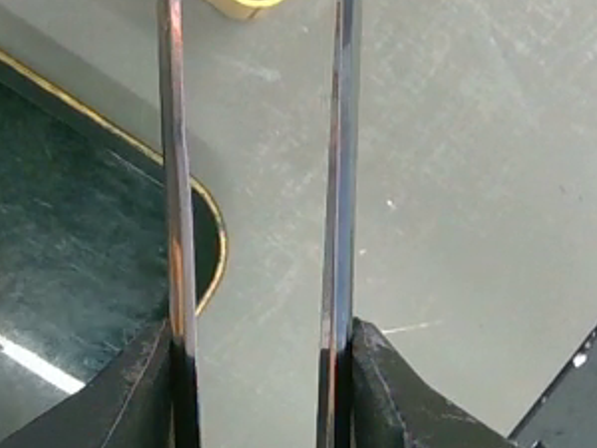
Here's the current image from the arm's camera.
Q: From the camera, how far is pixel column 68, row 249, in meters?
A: roughly 0.280 meters
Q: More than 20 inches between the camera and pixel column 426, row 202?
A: no
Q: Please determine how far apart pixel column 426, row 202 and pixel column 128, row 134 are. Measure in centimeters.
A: roughly 11.6 centimeters
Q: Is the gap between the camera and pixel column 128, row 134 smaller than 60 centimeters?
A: yes
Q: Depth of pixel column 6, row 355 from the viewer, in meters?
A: roughly 0.282 meters
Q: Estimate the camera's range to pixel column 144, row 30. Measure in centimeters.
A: roughly 27.4 centimeters
